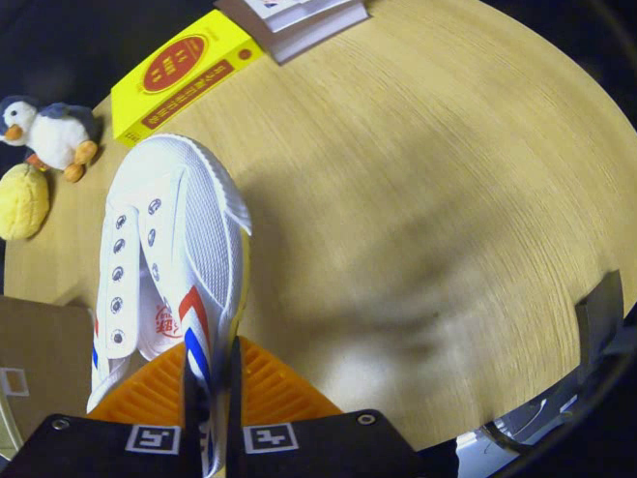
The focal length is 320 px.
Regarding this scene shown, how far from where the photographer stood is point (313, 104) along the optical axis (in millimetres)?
334

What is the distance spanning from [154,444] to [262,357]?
0.069m

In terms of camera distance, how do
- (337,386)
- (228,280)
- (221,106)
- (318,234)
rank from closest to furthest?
(228,280), (337,386), (318,234), (221,106)

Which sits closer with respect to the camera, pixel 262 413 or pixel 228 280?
pixel 262 413

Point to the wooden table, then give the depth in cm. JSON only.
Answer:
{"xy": [433, 192], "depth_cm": 26.9}

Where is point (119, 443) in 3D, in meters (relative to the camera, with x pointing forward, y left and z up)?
(0.054, 0.043, -0.064)

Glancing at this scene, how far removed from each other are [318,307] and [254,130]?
0.240m

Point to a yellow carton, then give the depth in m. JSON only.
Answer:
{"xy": [182, 74], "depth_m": 0.369}

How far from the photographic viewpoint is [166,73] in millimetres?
386

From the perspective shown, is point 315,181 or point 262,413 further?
point 315,181

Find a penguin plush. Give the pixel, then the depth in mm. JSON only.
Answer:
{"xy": [48, 132], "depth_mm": 372}

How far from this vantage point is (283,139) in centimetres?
33.4

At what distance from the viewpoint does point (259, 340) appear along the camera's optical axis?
284 millimetres

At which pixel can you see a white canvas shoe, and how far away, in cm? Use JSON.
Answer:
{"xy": [174, 250], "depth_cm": 12.8}

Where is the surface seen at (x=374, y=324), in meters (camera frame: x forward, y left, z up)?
(0.258, -0.051, -0.081)

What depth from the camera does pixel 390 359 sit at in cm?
24.6

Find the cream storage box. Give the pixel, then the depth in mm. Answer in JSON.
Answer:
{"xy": [17, 371], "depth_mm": 192}

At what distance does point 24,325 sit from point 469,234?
0.465m

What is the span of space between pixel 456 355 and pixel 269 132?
32.4cm

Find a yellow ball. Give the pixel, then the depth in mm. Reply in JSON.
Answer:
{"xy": [19, 203], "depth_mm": 402}

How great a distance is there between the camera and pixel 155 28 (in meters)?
0.468

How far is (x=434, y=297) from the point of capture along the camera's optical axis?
0.249 meters

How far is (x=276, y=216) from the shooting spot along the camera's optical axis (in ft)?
1.026
